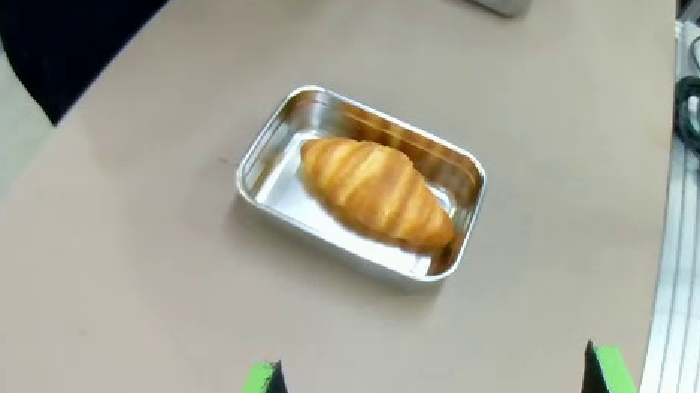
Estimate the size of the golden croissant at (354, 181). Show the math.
Real size ~ 12.9 cm
Edges: (303, 165), (446, 212)
Size in the image = sqrt((446 - 303)**2 + (212 - 165)**2) = 151 px
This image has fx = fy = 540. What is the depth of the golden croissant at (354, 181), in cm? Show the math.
Distance = focal length * real size / size in the image = 540 * 12.9 / 151 = 46.1 cm
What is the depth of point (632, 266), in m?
0.520
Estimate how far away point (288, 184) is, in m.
0.461
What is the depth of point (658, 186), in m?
0.583
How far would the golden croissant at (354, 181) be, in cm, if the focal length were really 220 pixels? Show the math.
Distance = focal length * real size / size in the image = 220 * 12.9 / 151 = 18.8 cm
